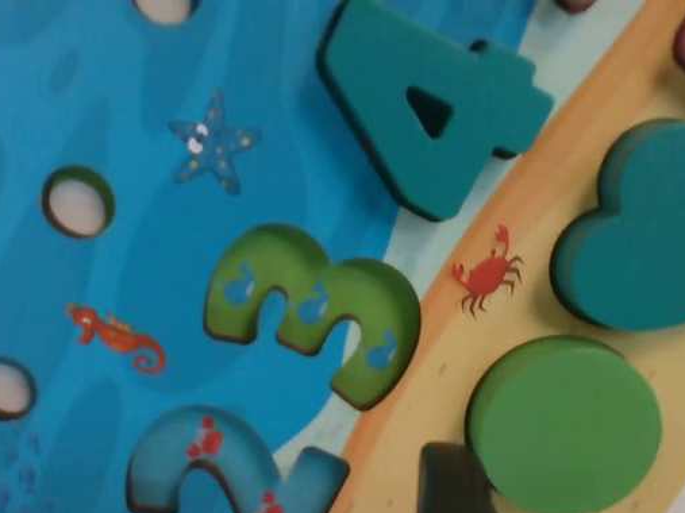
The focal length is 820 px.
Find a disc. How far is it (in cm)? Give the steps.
Pixel: (562, 424)
Endpoints: (521, 346), (610, 506)
Apparent span = √((610 − 521)² + (506 − 346)²) = 183 px
Physical span ≈ 3.6 cm
Depth = focal length × physical span ÷ apparent span = 820 × 3.6 ÷ 183 = 16.1 cm
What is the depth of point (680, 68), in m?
0.145
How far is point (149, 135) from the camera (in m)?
0.149
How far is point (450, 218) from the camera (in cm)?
14.5
